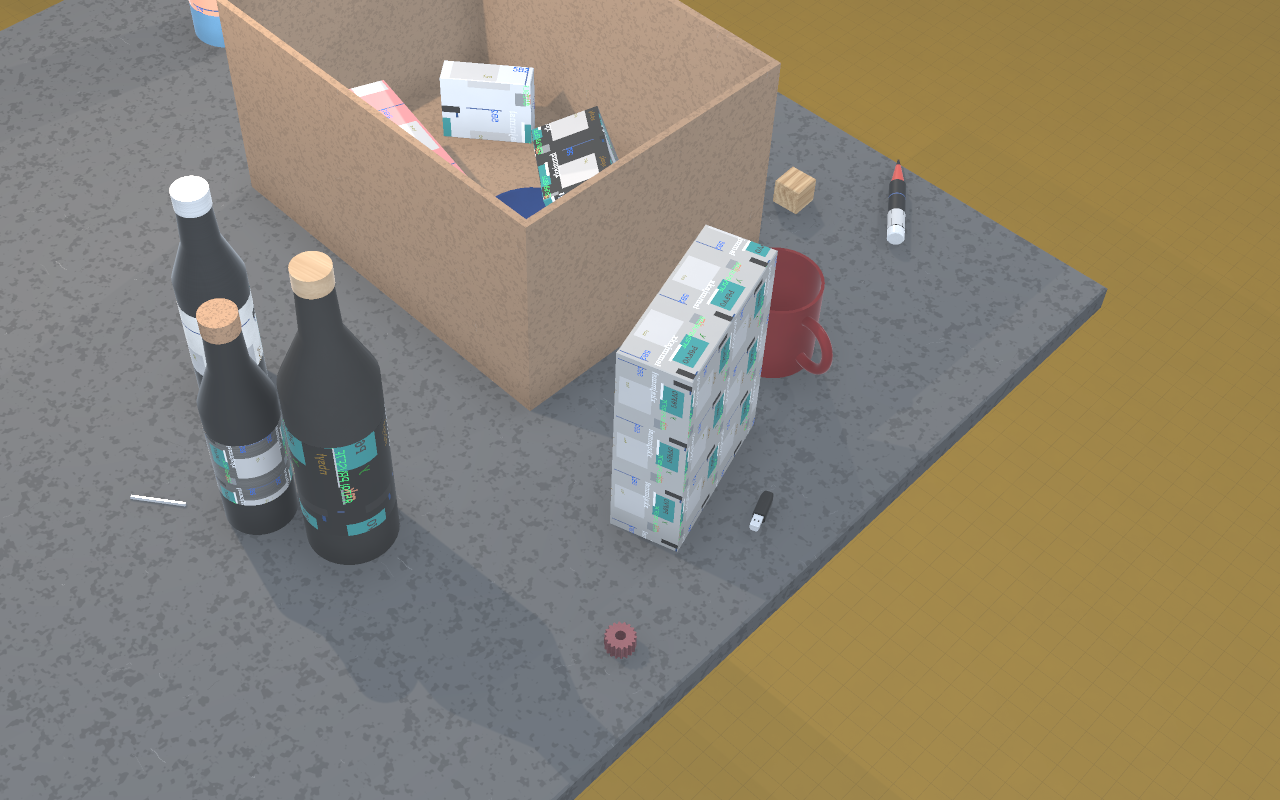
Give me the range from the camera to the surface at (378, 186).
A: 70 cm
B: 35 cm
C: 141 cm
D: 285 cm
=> C
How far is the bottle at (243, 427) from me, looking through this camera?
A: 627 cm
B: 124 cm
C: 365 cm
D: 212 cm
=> B
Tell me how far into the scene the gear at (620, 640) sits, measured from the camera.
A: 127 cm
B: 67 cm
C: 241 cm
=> A
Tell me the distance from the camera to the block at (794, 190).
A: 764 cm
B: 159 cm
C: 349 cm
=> B
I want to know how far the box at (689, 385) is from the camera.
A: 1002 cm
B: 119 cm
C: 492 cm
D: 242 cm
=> B
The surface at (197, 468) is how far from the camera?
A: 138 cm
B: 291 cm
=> A
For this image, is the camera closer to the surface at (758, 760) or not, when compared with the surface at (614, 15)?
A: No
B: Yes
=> A
